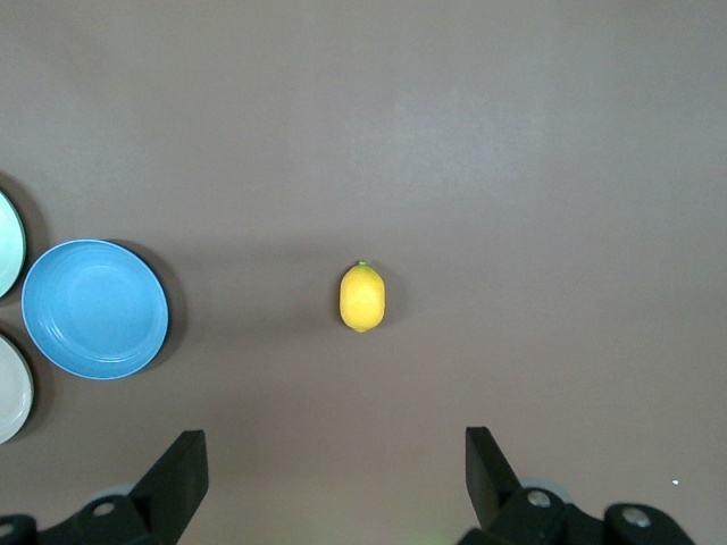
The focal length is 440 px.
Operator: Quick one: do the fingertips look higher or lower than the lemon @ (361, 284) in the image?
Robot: lower
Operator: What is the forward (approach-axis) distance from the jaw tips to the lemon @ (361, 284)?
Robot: 400 mm
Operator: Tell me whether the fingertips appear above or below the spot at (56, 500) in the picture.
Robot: above
